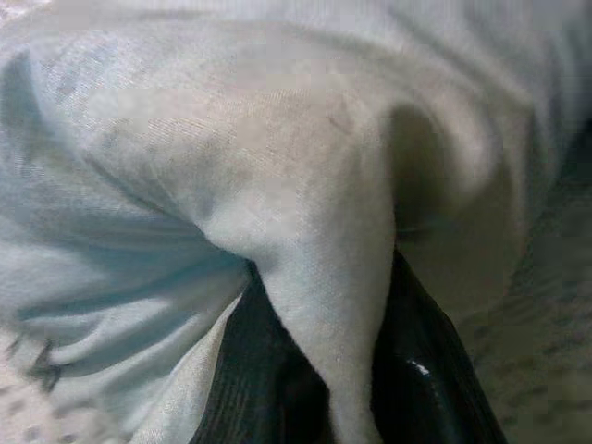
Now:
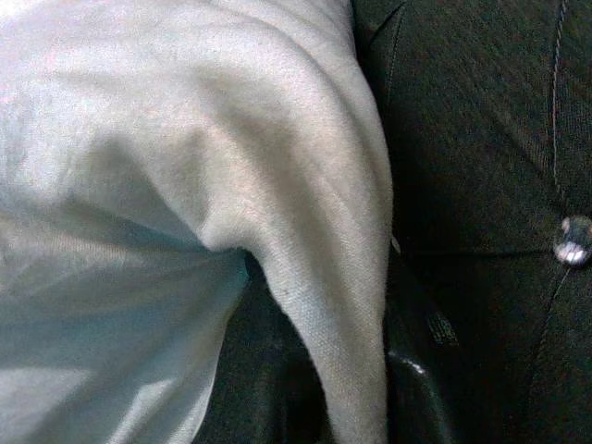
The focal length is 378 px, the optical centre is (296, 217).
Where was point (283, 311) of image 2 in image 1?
moved
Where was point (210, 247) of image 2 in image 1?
moved
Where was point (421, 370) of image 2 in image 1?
on the gripper
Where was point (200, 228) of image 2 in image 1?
moved
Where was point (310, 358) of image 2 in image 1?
moved
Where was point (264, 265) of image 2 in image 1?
moved
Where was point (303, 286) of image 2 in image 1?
moved
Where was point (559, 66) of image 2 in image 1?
out of view
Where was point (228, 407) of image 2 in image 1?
on the gripper
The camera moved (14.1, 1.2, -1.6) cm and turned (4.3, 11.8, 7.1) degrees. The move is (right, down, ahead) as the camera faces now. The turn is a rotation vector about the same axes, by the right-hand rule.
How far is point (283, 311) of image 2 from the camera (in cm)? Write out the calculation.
In image 1: it moved, so can't triangulate
Depth ≈ 5.9 cm
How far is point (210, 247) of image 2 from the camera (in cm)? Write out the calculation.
In image 1: it moved, so can't triangulate
Depth ≈ 6.5 cm
